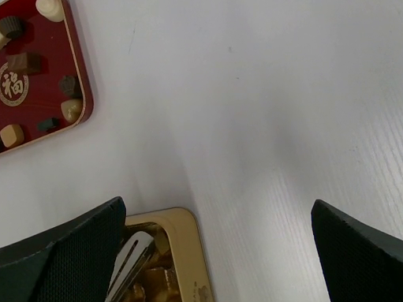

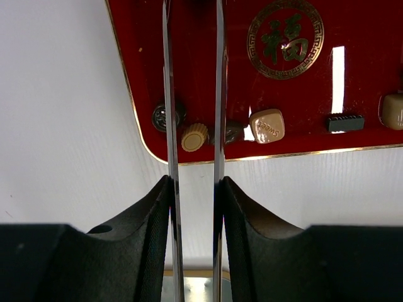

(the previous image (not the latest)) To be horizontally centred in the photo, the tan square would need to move right.
